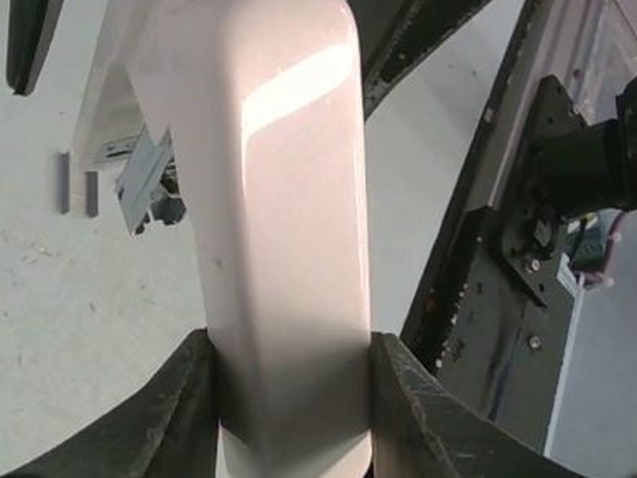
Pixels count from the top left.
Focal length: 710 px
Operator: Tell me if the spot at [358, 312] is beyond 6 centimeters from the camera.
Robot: yes
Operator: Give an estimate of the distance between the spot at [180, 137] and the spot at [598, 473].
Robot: around 50.6 centimeters
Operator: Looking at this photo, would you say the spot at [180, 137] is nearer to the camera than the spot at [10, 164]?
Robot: yes
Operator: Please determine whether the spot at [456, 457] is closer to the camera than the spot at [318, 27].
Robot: yes
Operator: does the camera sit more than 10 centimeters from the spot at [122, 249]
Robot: yes
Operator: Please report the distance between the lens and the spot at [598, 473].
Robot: around 52.4 centimeters
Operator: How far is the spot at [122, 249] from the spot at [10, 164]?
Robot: around 5.6 centimeters
